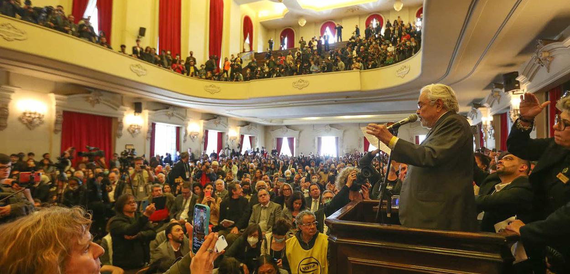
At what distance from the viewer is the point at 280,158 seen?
15.3m

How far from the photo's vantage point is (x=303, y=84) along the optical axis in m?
9.23

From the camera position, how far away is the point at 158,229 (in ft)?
12.2

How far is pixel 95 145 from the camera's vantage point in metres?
9.08

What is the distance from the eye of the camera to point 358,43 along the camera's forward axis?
10.2 metres

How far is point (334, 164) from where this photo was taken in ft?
32.0

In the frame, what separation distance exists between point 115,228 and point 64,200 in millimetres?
1878

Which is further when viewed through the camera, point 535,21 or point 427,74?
point 427,74

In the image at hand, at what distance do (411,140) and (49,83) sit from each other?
16.5m

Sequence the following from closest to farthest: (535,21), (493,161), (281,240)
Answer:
(281,240) → (535,21) → (493,161)

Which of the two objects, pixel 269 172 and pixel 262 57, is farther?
pixel 262 57

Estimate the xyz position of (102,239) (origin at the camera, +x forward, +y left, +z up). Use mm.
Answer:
(3133, 1952, -1099)

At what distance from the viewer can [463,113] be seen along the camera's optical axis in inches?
482

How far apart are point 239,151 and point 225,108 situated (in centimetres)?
417

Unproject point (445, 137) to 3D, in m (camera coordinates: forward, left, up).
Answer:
(1.21, -0.66, 0.00)

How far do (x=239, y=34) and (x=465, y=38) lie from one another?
13341mm

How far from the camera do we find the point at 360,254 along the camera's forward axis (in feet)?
3.70

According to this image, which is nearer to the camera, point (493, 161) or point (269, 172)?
point (493, 161)

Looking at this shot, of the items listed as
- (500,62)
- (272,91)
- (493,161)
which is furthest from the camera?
(272,91)

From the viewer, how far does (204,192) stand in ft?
14.4

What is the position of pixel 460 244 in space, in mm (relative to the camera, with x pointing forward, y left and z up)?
(1006, -603, -367)

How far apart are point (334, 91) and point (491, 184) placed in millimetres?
6888

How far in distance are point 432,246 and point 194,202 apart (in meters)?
3.88
